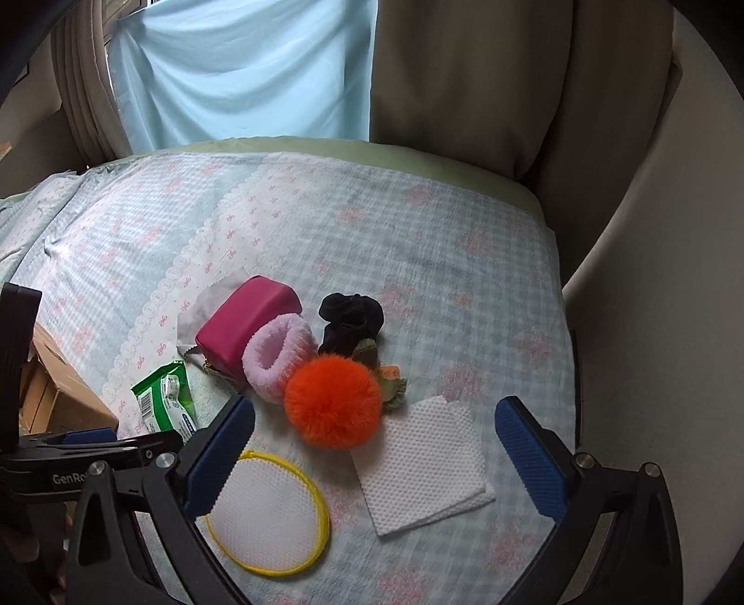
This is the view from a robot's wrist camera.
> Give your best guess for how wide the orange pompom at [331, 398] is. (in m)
0.072 metres.
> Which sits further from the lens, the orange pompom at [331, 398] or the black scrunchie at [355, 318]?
The black scrunchie.
